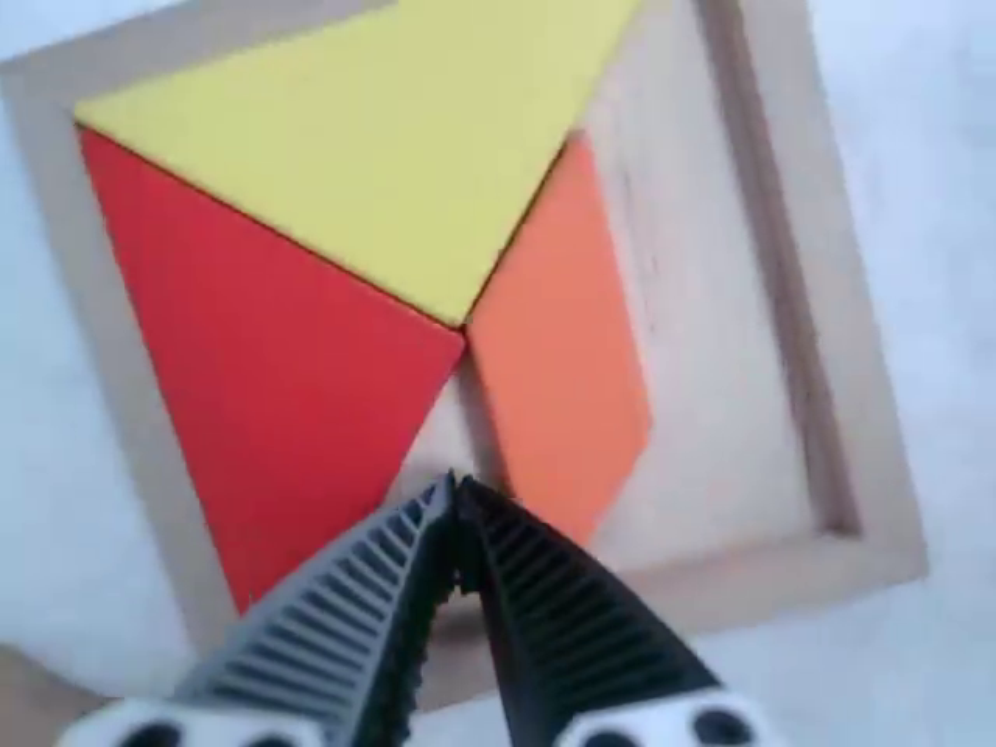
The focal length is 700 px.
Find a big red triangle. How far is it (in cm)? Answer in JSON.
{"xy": [263, 403], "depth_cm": 11.5}
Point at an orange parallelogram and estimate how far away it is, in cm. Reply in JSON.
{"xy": [559, 358], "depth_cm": 11.4}
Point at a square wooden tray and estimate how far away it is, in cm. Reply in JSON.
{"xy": [864, 453], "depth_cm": 11.6}
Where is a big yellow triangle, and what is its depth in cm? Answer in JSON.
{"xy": [391, 140], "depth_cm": 11.0}
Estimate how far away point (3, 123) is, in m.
0.116
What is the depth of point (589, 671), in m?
0.083
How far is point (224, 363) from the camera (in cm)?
11.5
